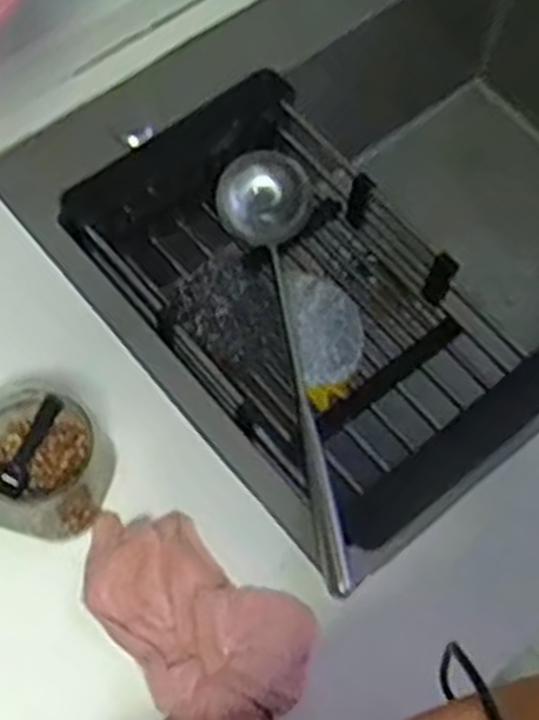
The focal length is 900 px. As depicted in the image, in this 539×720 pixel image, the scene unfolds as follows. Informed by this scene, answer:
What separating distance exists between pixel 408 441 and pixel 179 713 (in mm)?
308

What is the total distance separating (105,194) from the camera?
2.618 feet

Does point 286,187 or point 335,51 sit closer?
point 286,187

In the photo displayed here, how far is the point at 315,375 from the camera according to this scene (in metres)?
0.77

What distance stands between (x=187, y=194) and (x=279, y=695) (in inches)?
18.00

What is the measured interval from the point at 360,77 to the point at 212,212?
1.783 feet

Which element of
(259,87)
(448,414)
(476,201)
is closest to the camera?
(448,414)

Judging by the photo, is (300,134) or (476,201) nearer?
(300,134)

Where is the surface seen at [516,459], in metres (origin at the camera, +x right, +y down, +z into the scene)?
(0.195, 0.079, 0.715)

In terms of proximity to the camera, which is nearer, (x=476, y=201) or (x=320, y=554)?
(x=320, y=554)

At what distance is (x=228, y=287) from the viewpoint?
2.586 feet

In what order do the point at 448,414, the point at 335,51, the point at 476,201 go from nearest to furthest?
the point at 448,414, the point at 476,201, the point at 335,51

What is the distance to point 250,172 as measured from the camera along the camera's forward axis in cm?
83.4

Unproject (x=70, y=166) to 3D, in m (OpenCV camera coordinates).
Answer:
(-0.169, -0.163, 0.772)

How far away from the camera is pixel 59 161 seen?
2.512 feet

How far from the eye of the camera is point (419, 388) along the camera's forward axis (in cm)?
79.0

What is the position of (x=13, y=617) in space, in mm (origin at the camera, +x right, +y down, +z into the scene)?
(-189, 189, 648)

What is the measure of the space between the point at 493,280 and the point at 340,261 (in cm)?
23.0

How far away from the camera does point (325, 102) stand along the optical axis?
137.3 cm

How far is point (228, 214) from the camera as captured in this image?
84.1 cm

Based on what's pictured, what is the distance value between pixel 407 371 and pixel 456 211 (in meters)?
0.43

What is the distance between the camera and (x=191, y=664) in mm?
571

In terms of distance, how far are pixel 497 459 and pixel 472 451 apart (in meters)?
0.03
